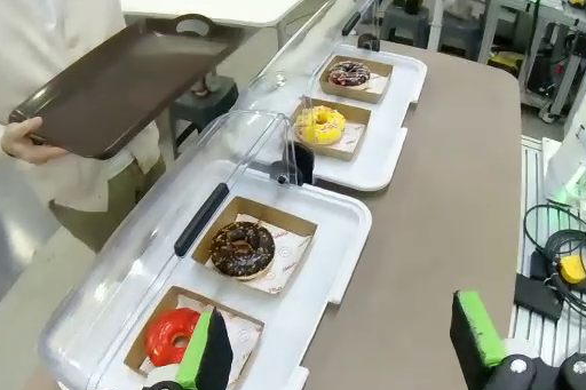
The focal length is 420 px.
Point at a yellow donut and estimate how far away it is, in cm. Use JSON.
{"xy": [319, 125], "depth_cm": 78.1}
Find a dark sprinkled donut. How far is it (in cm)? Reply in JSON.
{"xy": [347, 73], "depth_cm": 87.0}
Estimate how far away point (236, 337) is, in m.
0.51
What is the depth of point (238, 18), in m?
1.22
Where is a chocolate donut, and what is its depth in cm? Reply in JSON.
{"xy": [243, 246], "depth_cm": 58.2}
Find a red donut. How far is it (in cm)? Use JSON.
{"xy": [174, 325], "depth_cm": 48.9}
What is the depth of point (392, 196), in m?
0.69
